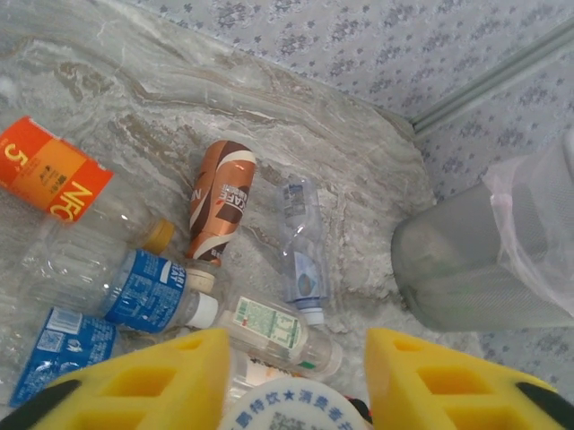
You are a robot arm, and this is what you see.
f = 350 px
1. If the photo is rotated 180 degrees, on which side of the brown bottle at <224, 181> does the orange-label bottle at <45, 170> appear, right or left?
right
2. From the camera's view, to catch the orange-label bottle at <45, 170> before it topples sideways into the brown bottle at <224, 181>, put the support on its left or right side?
right
